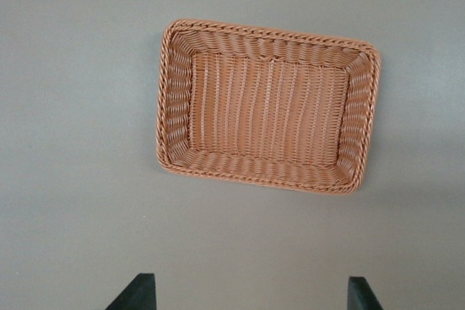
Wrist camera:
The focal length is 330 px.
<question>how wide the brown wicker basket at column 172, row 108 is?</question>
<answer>24.3 cm</answer>
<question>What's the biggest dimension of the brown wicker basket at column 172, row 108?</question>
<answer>34.5 cm</answer>
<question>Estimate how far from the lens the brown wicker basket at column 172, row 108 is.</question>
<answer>54.4 cm</answer>
